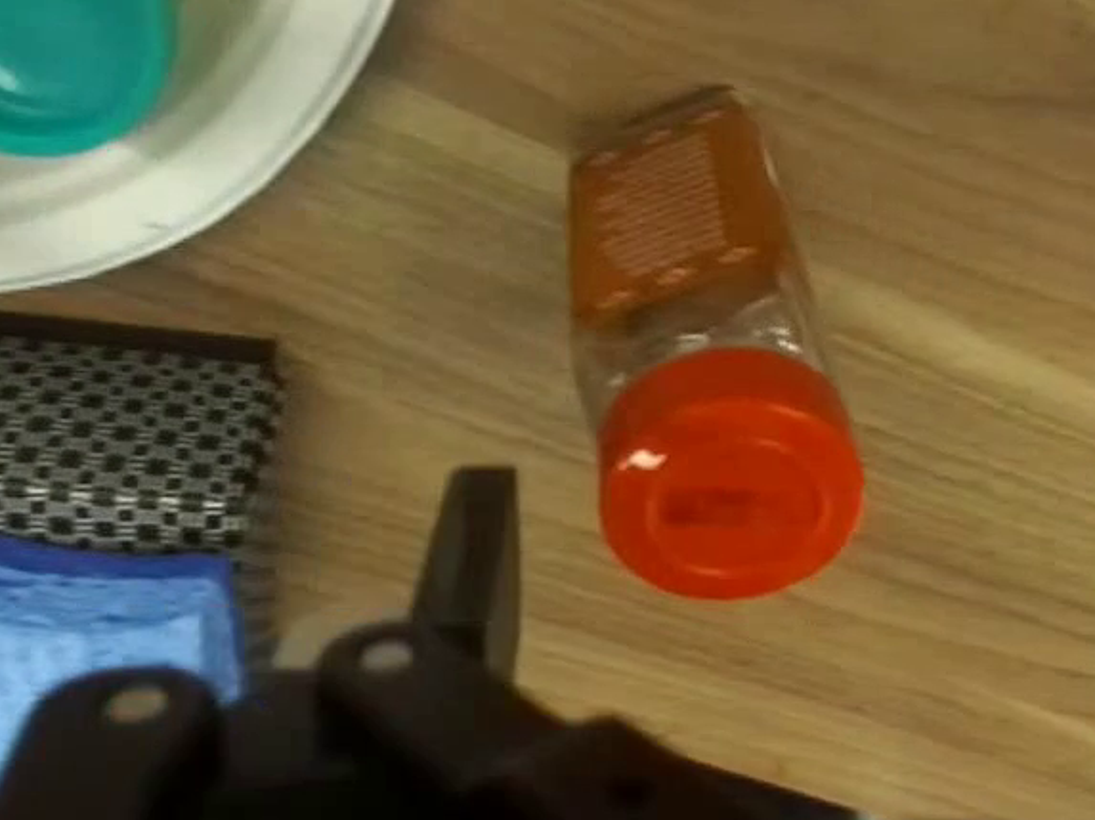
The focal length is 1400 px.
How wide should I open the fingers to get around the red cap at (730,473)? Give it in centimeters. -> Something like 4.1 cm.
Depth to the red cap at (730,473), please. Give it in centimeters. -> 22.3 cm or so.
